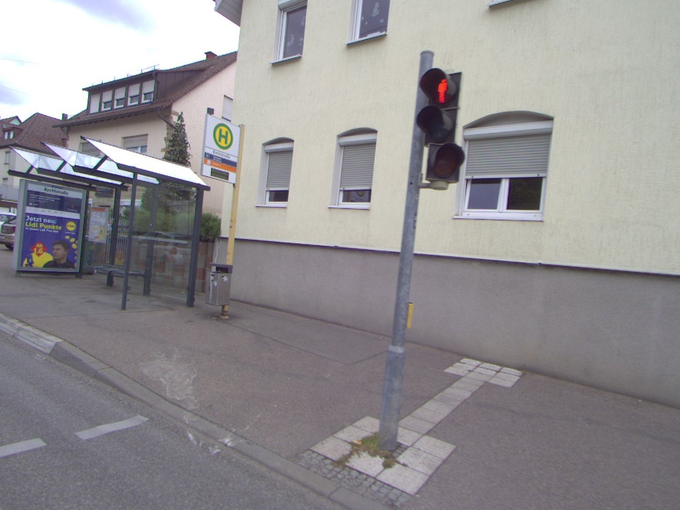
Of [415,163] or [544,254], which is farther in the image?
[544,254]

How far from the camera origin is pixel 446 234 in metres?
6.81

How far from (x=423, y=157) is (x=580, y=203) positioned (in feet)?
11.4

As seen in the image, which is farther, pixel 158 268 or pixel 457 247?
pixel 158 268

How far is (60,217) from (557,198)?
35.5 feet

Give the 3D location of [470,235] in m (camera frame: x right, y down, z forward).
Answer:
(2.06, -0.29, 6.58)

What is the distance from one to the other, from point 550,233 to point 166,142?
1691 centimetres

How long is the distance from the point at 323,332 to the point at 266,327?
3.24 ft

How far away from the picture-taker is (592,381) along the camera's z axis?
17.8 feet

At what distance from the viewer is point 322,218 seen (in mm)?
8426

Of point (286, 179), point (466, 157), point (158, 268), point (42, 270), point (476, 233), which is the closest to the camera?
point (466, 157)

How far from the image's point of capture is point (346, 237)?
8.03 m

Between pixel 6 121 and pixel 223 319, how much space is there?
75665 mm

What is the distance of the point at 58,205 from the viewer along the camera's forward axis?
33.8 ft

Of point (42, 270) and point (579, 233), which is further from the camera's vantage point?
point (42, 270)

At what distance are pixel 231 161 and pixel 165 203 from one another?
11192 millimetres

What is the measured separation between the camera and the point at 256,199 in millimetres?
9645

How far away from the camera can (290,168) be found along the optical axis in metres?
9.33

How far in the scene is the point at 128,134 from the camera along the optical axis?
21640 mm

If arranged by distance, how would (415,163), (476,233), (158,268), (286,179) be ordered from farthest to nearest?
(158,268) > (286,179) > (476,233) > (415,163)

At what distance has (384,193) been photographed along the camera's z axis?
7.57m

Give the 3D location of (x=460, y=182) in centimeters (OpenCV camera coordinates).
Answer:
(93, -54, 321)

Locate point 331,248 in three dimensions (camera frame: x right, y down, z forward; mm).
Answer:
(-153, -123, 8129)
